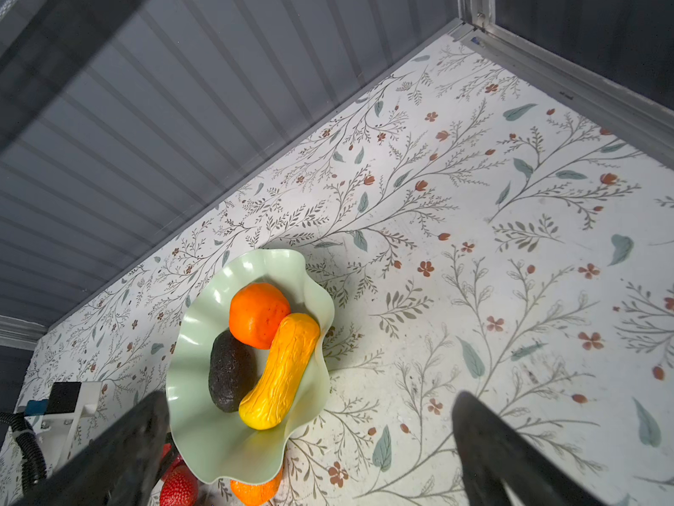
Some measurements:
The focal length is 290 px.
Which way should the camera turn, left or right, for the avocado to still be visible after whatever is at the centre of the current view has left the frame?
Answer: Left
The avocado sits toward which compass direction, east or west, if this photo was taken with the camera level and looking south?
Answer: East
